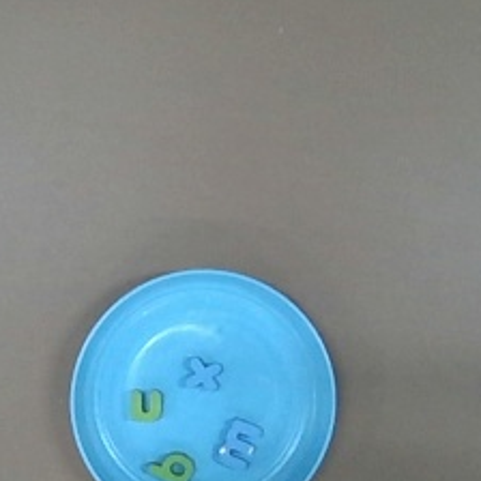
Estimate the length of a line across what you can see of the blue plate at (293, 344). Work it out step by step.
Real span ≈ 20.1 cm
Opposite edges: (69, 401), (336, 401)
Apparent span = 336 - 69 = 267 px
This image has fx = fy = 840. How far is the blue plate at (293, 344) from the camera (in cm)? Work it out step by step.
Depth = focal length * real span / apparent span = 840 * 20.1 / 267 = 63.2 cm
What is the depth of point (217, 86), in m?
0.64
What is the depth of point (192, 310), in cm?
64.3
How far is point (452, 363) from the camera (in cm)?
65.6
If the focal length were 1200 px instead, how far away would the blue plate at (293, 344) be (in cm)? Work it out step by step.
Depth = focal length * real span / apparent span = 1200 * 20.1 / 267 = 90.3 cm
